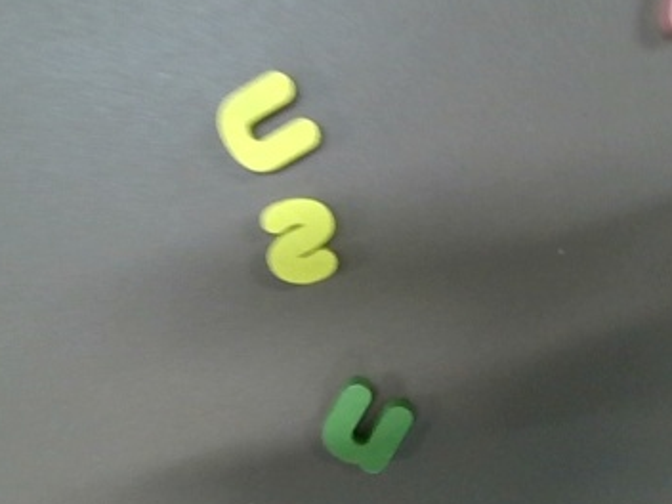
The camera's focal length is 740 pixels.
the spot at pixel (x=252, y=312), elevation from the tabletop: 0 mm
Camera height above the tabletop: 216 mm
